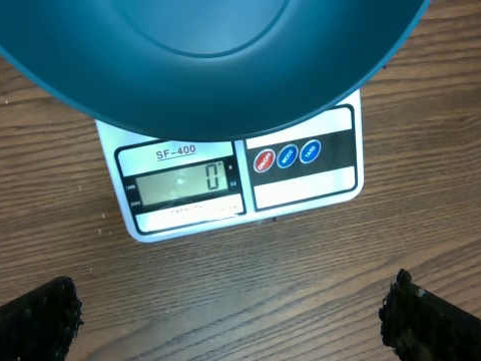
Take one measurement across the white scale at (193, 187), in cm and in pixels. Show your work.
Actual span ≈ 15.2 cm
Opposite edges: (112, 183), (362, 154)
Apparent span = √((362 - 112)² + (183 - 154)²) = 252 px
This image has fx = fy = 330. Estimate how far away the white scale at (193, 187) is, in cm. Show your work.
Distance = focal length · actual span / apparent span = 330 · 15.2 / 252 = 19.9 cm
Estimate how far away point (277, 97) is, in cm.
14.0
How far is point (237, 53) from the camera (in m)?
0.17
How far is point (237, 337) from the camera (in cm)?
23.7
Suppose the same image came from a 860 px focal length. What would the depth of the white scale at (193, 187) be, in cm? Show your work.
Distance = focal length · actual span / apparent span = 860 · 15.2 / 252 = 51.9 cm
